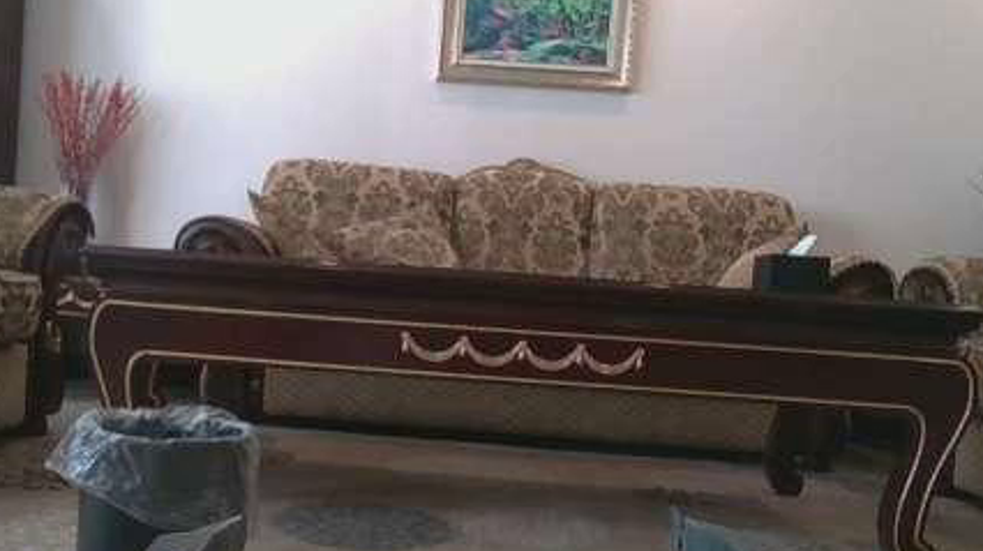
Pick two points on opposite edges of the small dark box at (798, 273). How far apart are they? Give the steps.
True size ≈ 14.3 cm
Edge pixels: (753, 271), (829, 275)
Size in the image = sqrt((829 - 753)^2 + (275 - 271)^2) = 76 px
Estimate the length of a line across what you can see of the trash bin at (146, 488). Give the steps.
True size ≈ 21.7 cm
Edge pixels: (71, 484), (253, 494)
Size in the image = sqrt((253 - 71)^2 + (494 - 484)^2) = 182 px
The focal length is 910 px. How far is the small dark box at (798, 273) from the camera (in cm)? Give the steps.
Distance from the camera = focal length * true size / size in the image = 910 * 14.3 / 76 = 171.2 cm
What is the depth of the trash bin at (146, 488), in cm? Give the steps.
Distance from the camera = focal length * true size / size in the image = 910 * 21.7 / 182 = 108.5 cm
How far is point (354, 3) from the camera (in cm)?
375.3
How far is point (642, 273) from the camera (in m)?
3.201
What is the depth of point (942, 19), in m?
3.604
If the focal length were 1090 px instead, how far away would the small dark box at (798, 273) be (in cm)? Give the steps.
Distance from the camera = focal length * true size / size in the image = 1090 * 14.3 / 76 = 205.1 cm
